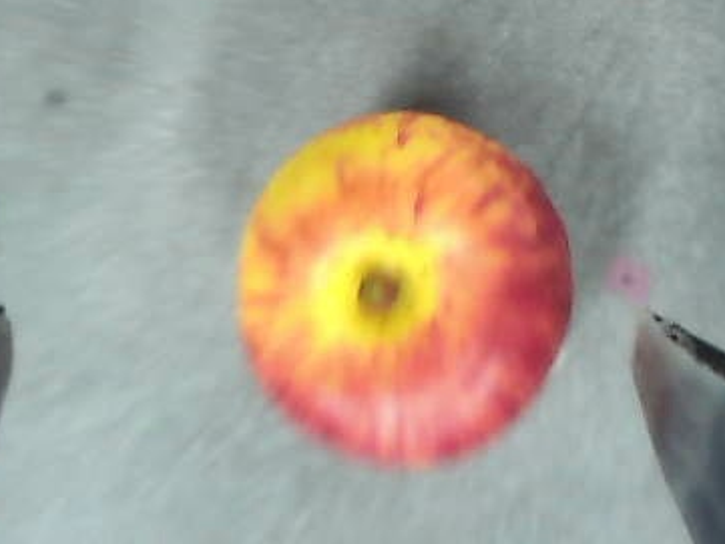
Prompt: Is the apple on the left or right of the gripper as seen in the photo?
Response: right

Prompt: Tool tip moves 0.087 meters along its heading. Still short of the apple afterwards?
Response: no

